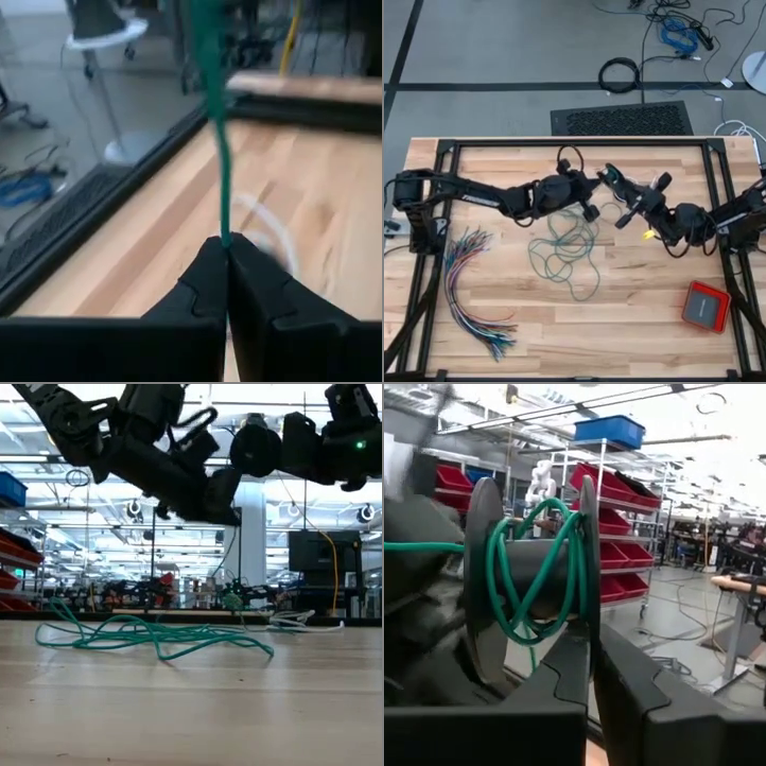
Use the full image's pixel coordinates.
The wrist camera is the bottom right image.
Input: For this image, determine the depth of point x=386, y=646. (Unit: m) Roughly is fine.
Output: 0.16 m
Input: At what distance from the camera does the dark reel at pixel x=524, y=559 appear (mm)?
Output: 122 mm
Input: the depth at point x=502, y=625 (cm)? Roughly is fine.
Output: 12 cm
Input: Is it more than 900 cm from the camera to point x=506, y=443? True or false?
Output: false
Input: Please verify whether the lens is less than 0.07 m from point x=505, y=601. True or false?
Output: false
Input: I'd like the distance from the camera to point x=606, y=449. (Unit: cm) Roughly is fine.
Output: 314 cm
